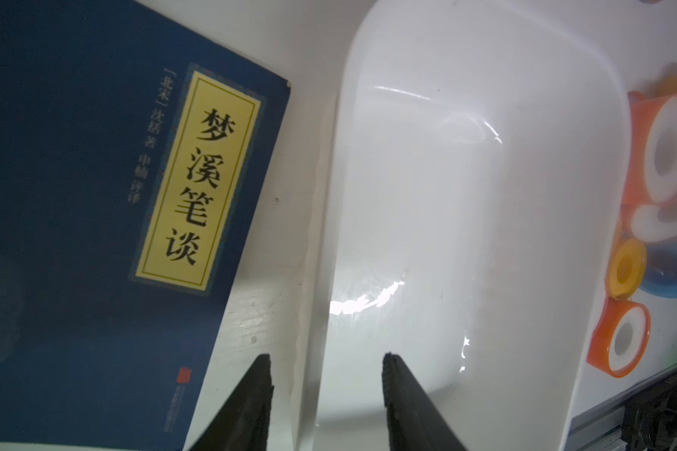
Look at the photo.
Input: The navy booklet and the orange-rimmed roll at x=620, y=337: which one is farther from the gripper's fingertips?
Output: orange-rimmed roll
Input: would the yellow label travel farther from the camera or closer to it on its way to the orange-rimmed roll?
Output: farther
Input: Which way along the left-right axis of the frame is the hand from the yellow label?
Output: right
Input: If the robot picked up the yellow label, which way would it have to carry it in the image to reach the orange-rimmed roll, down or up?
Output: down
